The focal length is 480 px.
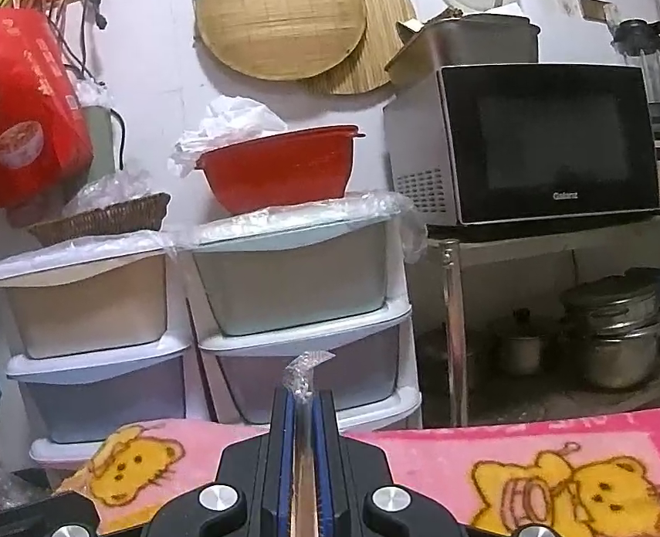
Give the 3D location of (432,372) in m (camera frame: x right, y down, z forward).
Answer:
(0.216, 0.214, 0.960)

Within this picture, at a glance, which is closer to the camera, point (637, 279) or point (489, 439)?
point (489, 439)

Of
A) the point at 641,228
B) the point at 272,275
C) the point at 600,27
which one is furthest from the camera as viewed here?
the point at 600,27

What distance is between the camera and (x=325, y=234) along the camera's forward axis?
66.9 centimetres

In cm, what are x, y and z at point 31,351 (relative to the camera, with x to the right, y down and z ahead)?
(-51.8, 14.0, 69.8)

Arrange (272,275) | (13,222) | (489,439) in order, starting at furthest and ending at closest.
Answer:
(13,222), (272,275), (489,439)

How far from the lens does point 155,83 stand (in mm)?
958

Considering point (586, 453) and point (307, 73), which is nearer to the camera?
point (586, 453)

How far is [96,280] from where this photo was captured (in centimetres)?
67.7

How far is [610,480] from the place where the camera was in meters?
0.391

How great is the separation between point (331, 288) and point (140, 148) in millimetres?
574

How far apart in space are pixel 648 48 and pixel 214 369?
113.9 centimetres

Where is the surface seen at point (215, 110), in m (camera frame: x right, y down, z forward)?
(-0.211, -0.299, 0.839)

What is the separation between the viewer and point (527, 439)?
1.680ft

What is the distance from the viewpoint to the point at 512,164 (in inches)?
27.80

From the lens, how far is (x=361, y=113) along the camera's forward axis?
103.7cm

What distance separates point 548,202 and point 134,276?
0.672 metres

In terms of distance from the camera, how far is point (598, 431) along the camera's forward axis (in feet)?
1.608

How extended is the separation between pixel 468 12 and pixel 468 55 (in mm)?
75

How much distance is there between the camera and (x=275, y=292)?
0.701 metres

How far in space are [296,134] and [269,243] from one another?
6.67 inches

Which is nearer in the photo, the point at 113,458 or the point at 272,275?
the point at 113,458

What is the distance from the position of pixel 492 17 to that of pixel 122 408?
900 millimetres
